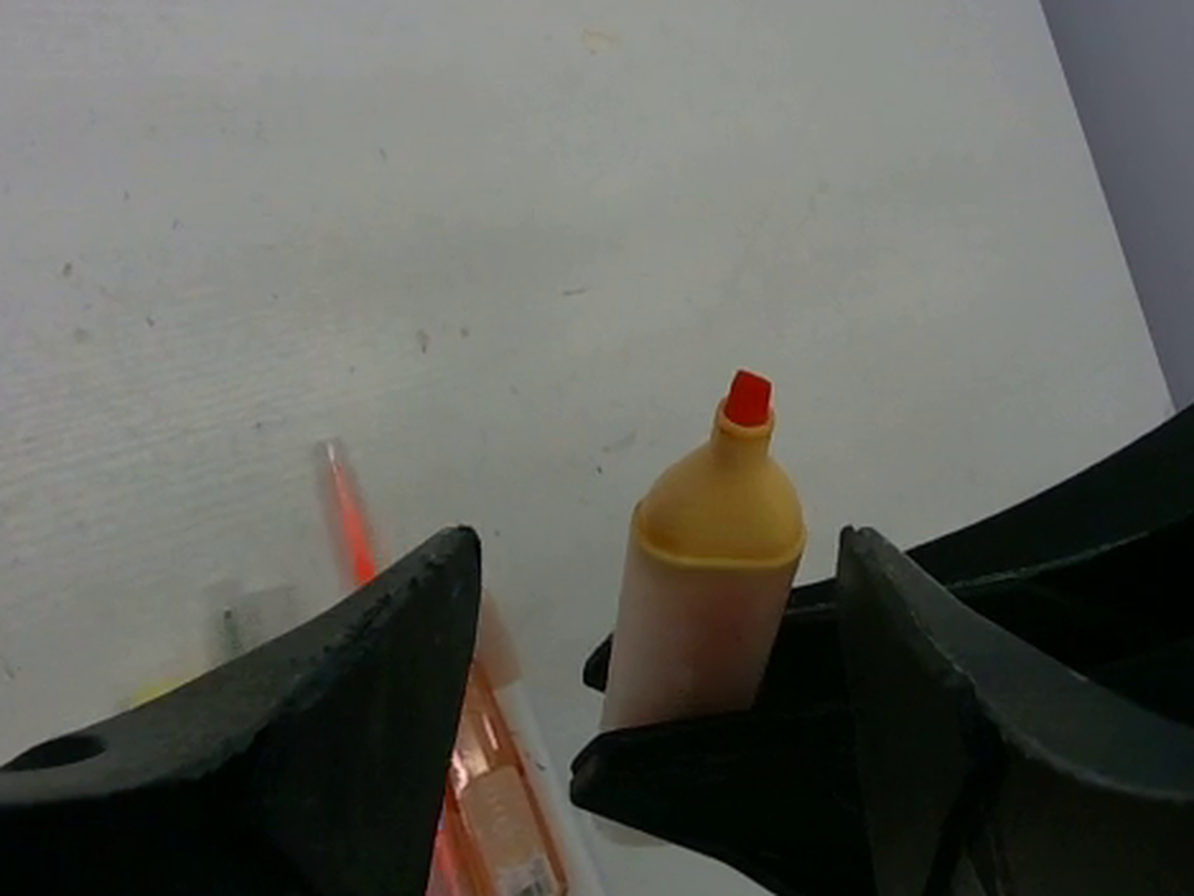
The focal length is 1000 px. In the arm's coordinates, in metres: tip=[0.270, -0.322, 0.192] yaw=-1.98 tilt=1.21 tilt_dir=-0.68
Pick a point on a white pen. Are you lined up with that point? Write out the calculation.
White pen: at (497, 655)
Where the gripper would land if lowered straight down: (671, 553)
Gap right in the picture ≈ 0.054 m (as if seen from straight overhead; perspective puts the point's pixel left of the landing spot)
Gap up in the picture ≈ -0.011 m
Picture right, in the arm's axes = (cos(yaw), sin(yaw)) = (cos(-1.98), sin(-1.98)) = (-0.398, -0.917)
Picture up, in the arm's axes = (-sin(yaw), cos(yaw)) = (0.917, -0.398)
Move = gap right * picture right + gap up * picture up = 0.054 * (-0.398, -0.917) + (-0.011) * (0.917, -0.398) = (-0.032, -0.045) m
Target = tip + move = (0.270, -0.322) + (-0.032, -0.045) = (0.238, -0.367) m
Length of the move = sqrt((-0.032)^2 + (-0.045)^2) = 0.055 m
Lined up (within 0.02 m)? 0.055 >= 0.02, so no
